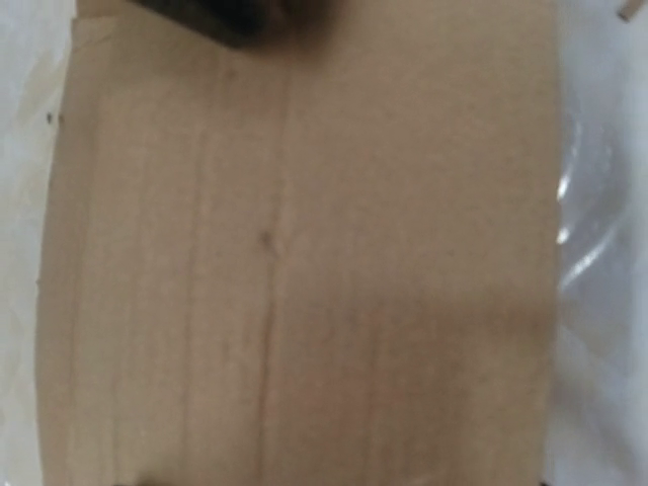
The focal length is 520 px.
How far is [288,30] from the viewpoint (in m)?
0.10

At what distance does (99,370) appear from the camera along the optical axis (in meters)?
0.10

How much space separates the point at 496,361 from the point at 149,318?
6.3 centimetres

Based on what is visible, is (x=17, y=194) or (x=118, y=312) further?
(x=17, y=194)

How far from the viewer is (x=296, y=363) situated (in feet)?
0.28

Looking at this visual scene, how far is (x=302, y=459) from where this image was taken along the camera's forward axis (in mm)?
85

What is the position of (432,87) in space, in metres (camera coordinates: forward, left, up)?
(0.088, -0.020, 0.028)

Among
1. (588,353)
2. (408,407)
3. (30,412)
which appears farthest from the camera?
(30,412)

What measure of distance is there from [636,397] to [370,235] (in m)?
0.09

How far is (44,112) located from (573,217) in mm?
173

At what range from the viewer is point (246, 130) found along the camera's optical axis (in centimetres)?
9.5

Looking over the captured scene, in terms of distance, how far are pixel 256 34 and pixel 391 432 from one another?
0.08 metres

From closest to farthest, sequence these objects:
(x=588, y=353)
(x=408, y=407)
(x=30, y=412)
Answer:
(x=408, y=407), (x=588, y=353), (x=30, y=412)

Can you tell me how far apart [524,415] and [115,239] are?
83mm

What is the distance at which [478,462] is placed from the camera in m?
0.08

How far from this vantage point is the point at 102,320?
9.9 centimetres

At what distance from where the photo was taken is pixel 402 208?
8.7 centimetres

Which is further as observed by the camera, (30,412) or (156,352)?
(30,412)

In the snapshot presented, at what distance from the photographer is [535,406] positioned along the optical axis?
78 mm

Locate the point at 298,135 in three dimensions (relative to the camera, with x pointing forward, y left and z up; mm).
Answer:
(93, 4, 20)

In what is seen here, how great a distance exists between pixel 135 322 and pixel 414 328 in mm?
53

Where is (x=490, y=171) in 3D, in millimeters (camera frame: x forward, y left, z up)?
(85, -29, 12)

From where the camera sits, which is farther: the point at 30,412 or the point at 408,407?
the point at 30,412
